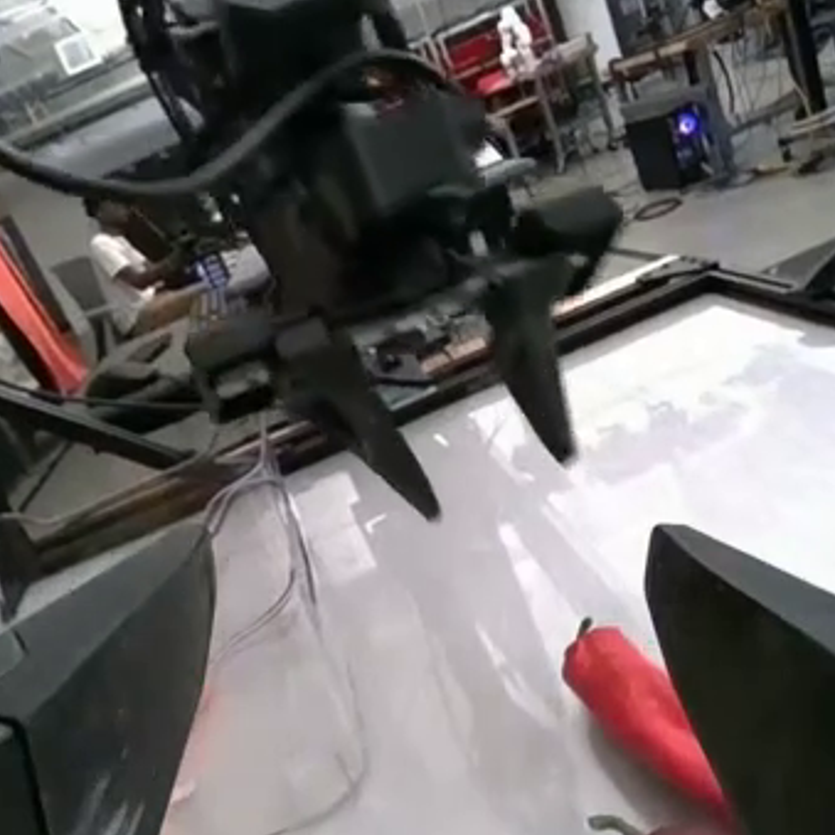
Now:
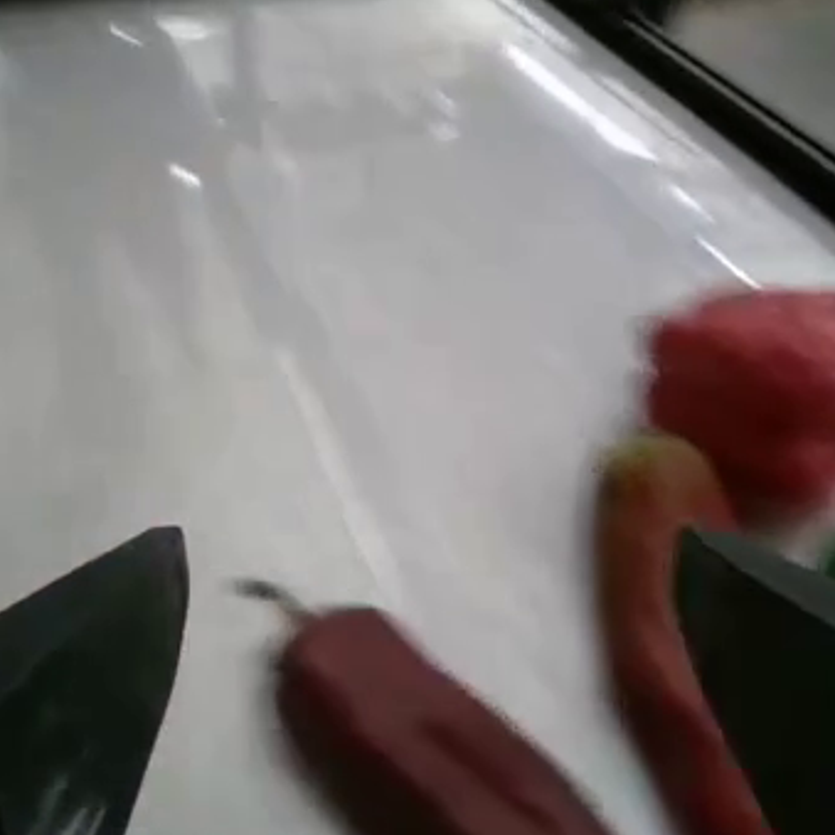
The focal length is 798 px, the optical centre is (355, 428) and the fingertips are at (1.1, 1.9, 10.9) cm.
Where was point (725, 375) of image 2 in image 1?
out of view
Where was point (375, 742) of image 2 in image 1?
out of view
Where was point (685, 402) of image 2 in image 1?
out of view
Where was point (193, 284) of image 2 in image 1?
[529, 614]
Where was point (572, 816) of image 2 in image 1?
out of view
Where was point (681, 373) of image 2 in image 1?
out of view
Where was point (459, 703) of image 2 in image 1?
out of view
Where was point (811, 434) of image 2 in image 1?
out of view
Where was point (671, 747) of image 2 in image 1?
out of view
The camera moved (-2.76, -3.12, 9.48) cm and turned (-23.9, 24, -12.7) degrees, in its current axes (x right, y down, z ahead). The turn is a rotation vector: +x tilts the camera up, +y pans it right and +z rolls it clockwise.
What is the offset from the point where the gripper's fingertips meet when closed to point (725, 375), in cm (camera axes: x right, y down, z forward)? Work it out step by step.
In image 1: out of view, so can't triangulate
Depth by eye ≈ 24.8 cm
Right of the camera = (x - centre x) · depth / focal length = (725 - 355) · 24.8 / 798 = 11.5 cm
Down from the camera = (y - centre y) · depth / focal length = (375 - 428) · 24.8 / 798 = -1.6 cm
From the fingertips = (right, down, depth) - fingertips = (11.5, -1.6, 24.8) - (1.1, 1.9, 10.9) = (10.4, -3.5, 13.9) cm
Between the fingers? no
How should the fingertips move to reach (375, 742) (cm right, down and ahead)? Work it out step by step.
In image 1: out of view, so can't triangulate
Depth by eye ≈ 18.6 cm
Right of the camera = (x - centre x) · depth / focal length = (375 - 355) · 18.6 / 798 = 0.5 cm
Down from the camera = (y - centre y) · depth / focal length = (742 - 428) · 18.6 / 798 = 7.3 cm
From the fingertips = (right, down, depth) - fingertips = (0.5, 7.3, 18.6) - (1.1, 1.9, 10.9) = (-0.6, 5.4, 7.7) cm
Between the fingers? no
